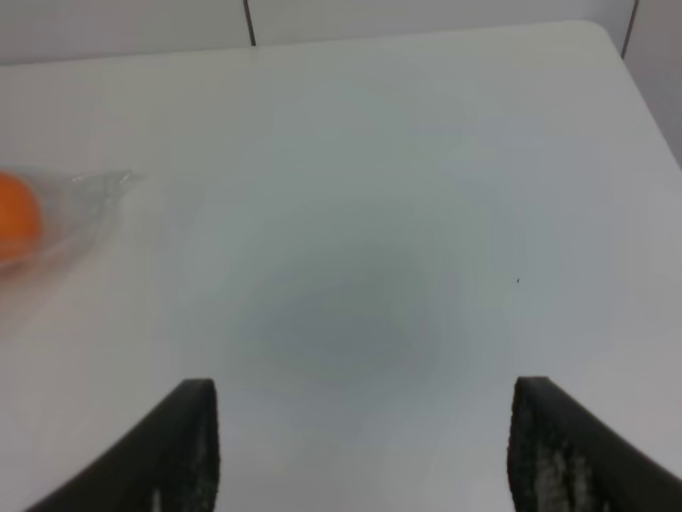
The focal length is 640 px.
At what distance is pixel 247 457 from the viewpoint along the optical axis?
38.5 cm

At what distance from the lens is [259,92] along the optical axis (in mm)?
614

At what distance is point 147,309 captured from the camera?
1.498ft

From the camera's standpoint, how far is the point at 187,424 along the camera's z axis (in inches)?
3.91

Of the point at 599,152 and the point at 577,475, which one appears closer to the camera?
the point at 577,475

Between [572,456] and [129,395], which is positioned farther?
[129,395]

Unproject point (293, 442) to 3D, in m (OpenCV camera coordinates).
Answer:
(-0.027, 0.110, 0.389)

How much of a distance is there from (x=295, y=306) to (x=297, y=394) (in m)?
0.068

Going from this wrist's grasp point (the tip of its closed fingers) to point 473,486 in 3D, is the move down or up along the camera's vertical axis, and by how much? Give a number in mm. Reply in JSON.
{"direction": "down", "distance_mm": 98}

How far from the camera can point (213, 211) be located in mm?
516

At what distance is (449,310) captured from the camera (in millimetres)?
444

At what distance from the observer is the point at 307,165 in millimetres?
546

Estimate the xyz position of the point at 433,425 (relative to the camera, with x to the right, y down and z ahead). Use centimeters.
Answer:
(5.7, 10.0, 39.2)

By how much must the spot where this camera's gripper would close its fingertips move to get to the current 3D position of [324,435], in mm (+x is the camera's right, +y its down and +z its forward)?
(-13, 76, 271)

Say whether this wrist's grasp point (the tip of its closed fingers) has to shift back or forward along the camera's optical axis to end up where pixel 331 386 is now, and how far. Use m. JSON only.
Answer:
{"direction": "forward", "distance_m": 0.292}

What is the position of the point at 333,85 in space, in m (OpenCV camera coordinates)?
(-0.005, -0.166, 0.616)

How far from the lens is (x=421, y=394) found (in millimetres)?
405

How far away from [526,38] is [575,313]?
1.093 feet

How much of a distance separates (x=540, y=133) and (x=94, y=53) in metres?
0.444

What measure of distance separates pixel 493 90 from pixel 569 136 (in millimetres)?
87

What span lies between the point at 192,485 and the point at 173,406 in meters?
0.013

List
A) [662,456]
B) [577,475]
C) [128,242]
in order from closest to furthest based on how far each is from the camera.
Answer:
[577,475] → [662,456] → [128,242]

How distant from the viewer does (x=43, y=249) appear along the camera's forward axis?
49.7cm

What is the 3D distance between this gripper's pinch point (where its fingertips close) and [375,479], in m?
0.271

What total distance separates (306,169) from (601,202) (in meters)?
0.238

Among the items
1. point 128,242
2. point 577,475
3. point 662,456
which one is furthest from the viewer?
point 128,242

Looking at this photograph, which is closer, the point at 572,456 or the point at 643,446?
the point at 572,456
